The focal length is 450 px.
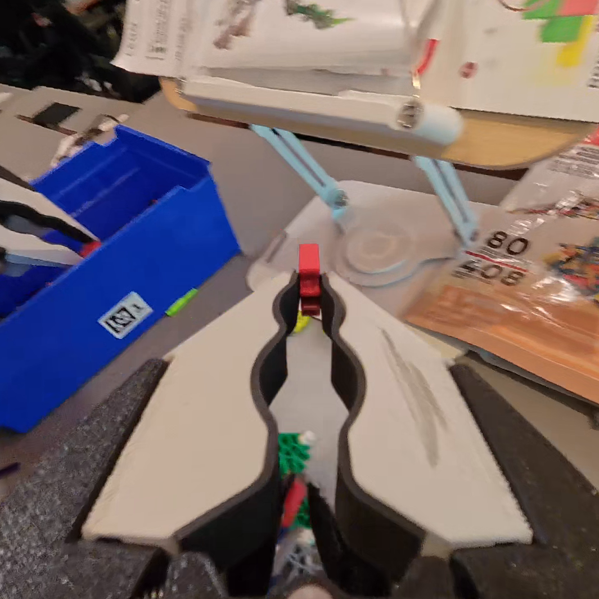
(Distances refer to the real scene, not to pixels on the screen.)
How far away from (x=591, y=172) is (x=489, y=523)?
41.4 cm

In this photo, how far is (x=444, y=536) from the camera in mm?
61

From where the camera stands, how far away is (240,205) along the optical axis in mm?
542

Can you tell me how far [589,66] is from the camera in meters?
0.18

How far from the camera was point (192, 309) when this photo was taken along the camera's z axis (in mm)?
447

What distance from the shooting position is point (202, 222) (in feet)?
1.41

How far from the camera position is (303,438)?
26.7 centimetres

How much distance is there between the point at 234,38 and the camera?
299 mm

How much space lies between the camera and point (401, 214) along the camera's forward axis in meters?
0.43

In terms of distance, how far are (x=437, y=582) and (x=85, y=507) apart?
0.05 meters

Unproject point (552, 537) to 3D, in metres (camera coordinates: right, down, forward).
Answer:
(0.035, 0.034, 0.060)

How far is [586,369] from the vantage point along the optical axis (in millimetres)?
259

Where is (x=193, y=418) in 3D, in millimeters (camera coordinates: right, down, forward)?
(-19, 22, 81)

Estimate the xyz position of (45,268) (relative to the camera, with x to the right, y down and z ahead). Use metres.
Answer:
(-0.294, -0.033, 0.541)
